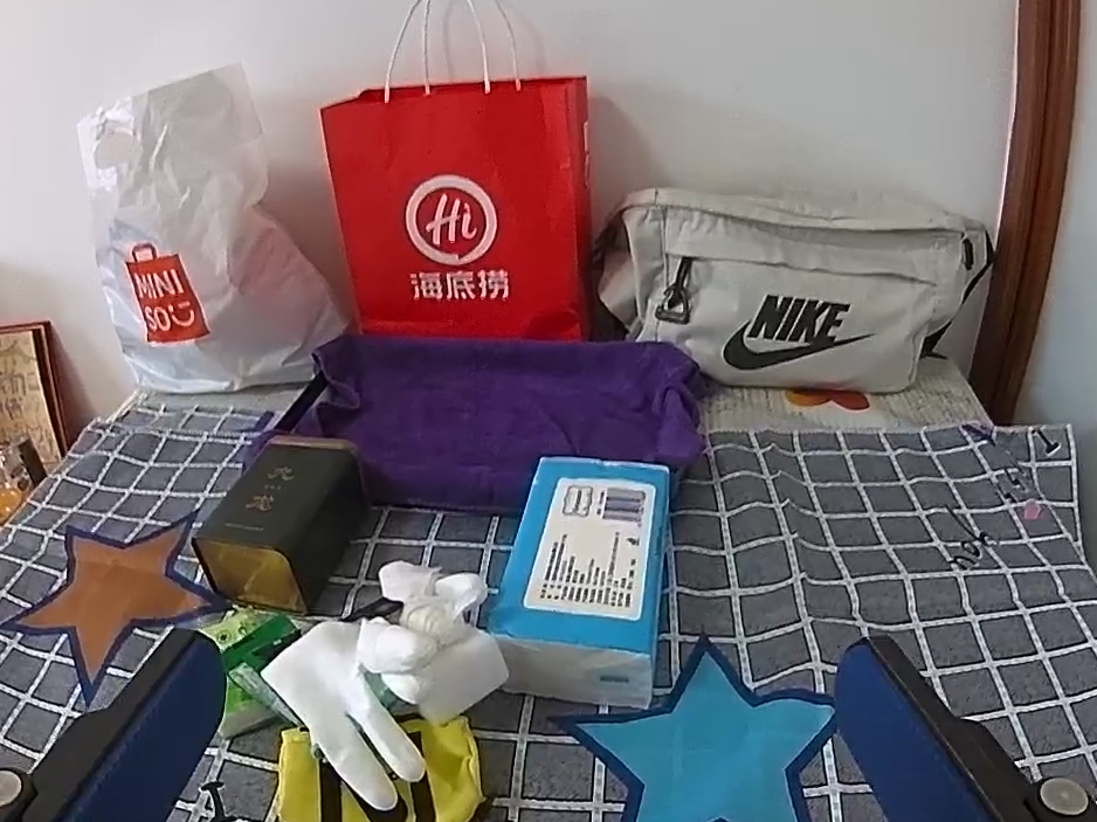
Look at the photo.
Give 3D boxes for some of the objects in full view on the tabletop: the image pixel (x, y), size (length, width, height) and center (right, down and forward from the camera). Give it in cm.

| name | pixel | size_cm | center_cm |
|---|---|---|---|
| blue tissue box | [573, 612] | [15.1, 9.0, 5.7] | [2.4, 10.4, 43.1] |

